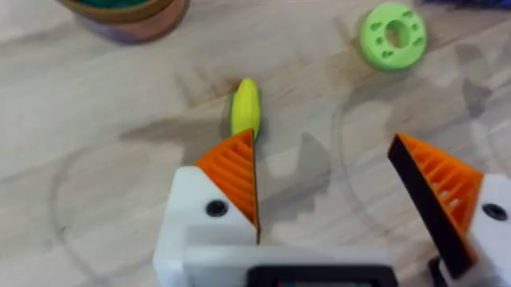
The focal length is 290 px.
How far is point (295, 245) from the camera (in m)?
0.362
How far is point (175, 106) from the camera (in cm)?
35.3
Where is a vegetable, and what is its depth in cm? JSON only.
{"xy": [246, 108], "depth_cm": 33.3}
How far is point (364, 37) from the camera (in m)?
0.402
